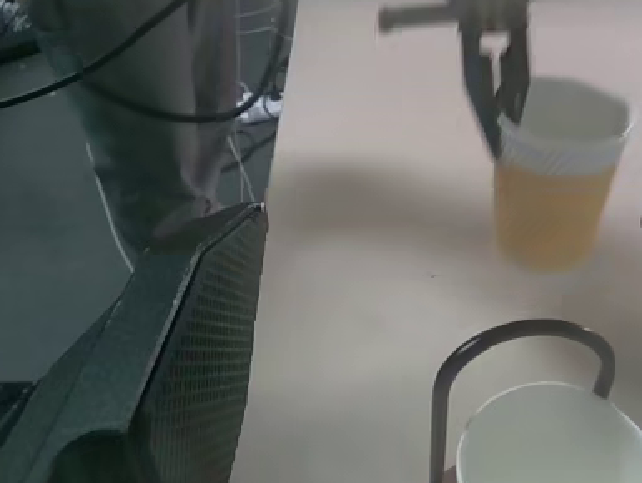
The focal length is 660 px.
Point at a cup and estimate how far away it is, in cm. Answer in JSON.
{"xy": [556, 169], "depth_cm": 32.4}
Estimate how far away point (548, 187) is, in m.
0.333
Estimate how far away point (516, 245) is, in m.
0.380
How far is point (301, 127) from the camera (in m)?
0.534
